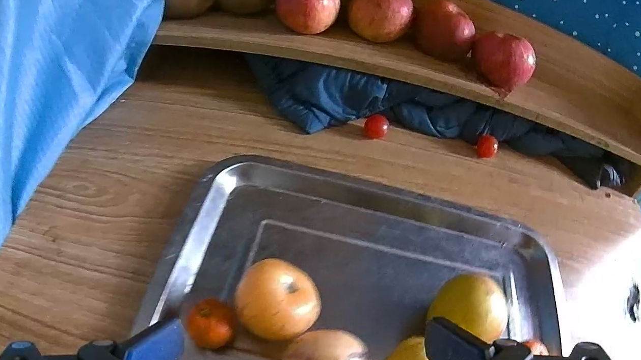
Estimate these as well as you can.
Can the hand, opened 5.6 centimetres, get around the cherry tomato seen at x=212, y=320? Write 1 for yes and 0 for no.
1

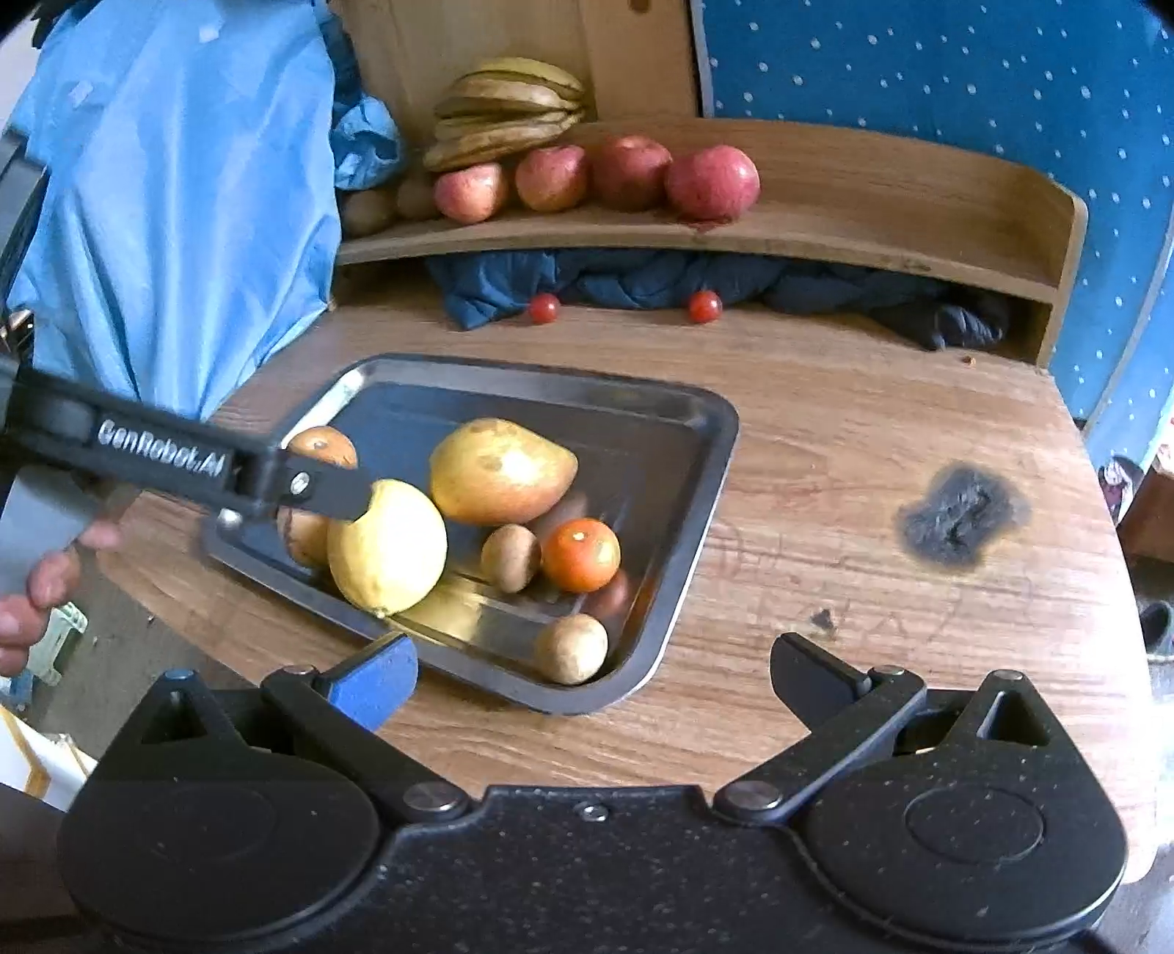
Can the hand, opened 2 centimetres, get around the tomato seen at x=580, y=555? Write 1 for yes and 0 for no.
0

